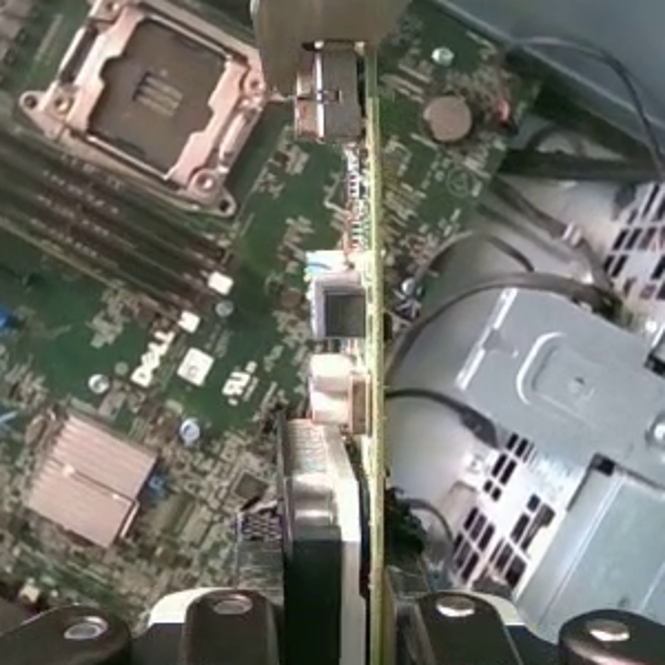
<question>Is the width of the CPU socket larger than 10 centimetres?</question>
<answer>no</answer>
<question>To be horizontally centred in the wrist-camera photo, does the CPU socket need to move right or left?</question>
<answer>right</answer>
